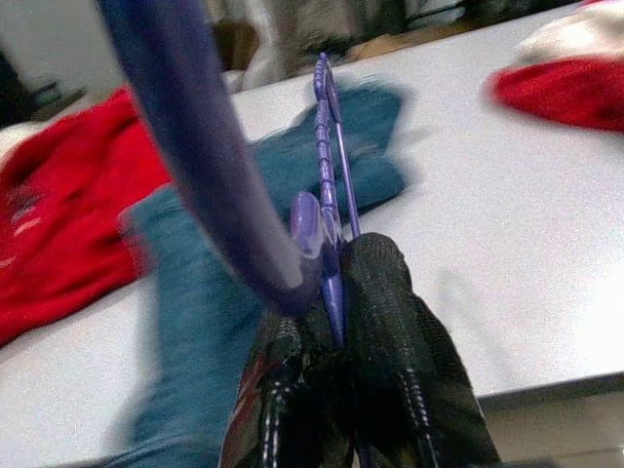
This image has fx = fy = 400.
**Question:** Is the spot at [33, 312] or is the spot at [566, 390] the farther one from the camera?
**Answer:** the spot at [33, 312]

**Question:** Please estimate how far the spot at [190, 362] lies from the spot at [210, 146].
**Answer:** 17.6 centimetres

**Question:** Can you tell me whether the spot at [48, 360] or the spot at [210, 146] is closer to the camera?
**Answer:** the spot at [210, 146]

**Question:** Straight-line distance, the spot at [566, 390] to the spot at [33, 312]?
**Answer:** 34.9 centimetres

